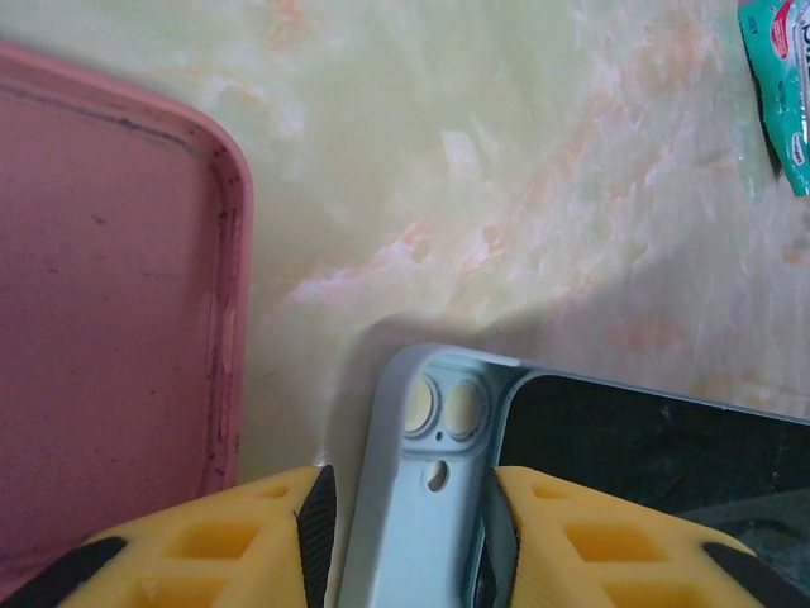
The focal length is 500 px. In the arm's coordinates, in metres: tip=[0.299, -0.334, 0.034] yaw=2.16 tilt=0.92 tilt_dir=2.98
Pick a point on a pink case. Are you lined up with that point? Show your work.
Pink case: at (114, 317)
Going straight down, the gripper lands at: (358, 446)
Gap right in the picture ~ -0.048 m
Gap up in the picture ~ 0.025 m
Picture right, in the arm's axes = (cos(yaw), sin(yaw)) = (cos(2.16), sin(2.16)) = (-0.556, 0.831)
Picture up, in the arm's axes = (-sin(yaw), cos(yaw)) = (-0.831, -0.556)
Move = gap right * picture right + gap up * picture up = -0.048 * (-0.556, 0.831) + 0.025 * (-0.831, -0.556) = (0.006, -0.054) m
Target = tip + move = (0.299, -0.334) + (0.006, -0.054) = (0.305, -0.388) m
Distance to move = sqrt(0.006**2 + (-0.054)**2) = 0.054 m
Lined up (within 0.02 m)? 0.054 >= 0.02, so no
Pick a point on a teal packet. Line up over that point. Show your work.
Teal packet: at (785, 89)
Going straight down, the gripper lands at: (358, 446)
Gap right in the picture ~ 0.327 m
Gap up in the picture ~ 0.199 m
Picture right, in the arm's axes = (cos(yaw), sin(yaw)) = (cos(2.16), sin(2.16)) = (-0.556, 0.831)
Picture up, in the arm's axes = (-sin(yaw), cos(yaw)) = (-0.831, -0.556)
Move = gap right * picture right + gap up * picture up = 0.327 * (-0.556, 0.831) + 0.199 * (-0.831, -0.556) = (-0.347, 0.161) m
Target = tip + move = (0.299, -0.334) + (-0.347, 0.161) = (-0.048, -0.173) m
Distance to move = sqrt((-0.347)**2 + 0.161**2) = 0.383 m
Lined up before the move (within 0.02 m)? 0.383 >= 0.02, so no
